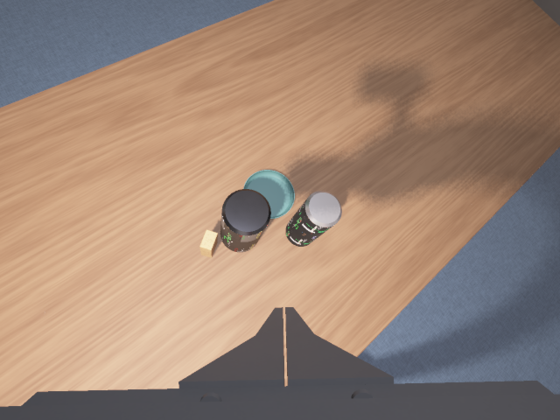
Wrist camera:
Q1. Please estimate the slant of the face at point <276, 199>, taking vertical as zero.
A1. Approximately 90 deg

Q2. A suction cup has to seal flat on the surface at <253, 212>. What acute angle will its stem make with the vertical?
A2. Approximately 0 deg

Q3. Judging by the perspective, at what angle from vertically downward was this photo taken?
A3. Approximately 22 deg

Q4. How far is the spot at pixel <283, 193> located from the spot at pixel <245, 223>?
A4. Approximately 0.17 m

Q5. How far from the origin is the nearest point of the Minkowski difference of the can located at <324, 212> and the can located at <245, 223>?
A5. Approximately 0.04 m

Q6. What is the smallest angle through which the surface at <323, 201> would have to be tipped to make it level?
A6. Approximately 0 deg

